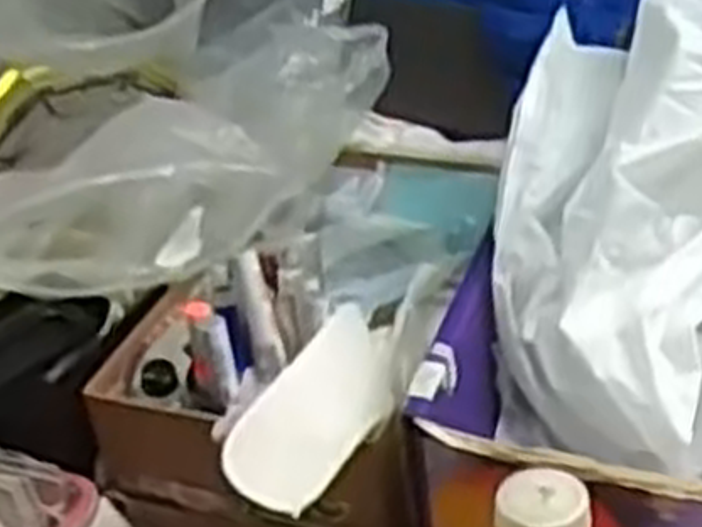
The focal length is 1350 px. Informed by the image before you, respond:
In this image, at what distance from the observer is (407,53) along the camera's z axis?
38.25 inches

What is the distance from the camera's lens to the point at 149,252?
2.899ft

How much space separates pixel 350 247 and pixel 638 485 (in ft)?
1.283

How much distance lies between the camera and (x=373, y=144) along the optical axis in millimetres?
971

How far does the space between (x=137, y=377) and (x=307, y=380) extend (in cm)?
12.9

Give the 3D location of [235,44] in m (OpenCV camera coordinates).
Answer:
(-0.081, -0.155, 0.976)

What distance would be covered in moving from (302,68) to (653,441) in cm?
36.0

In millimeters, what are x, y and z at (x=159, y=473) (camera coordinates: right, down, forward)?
(-115, 127, 826)

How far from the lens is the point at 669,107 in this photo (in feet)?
2.313

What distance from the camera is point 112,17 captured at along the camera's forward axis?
102.8 centimetres

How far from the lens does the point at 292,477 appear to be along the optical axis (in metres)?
0.702

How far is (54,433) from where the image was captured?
2.635 ft

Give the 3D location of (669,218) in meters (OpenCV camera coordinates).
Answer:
(0.176, -0.025, 0.737)

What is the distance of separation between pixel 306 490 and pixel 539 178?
0.214 meters

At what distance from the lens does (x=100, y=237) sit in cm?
90.5

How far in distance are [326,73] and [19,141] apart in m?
0.225

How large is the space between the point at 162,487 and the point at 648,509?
1.006 feet

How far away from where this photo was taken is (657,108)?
0.707 metres
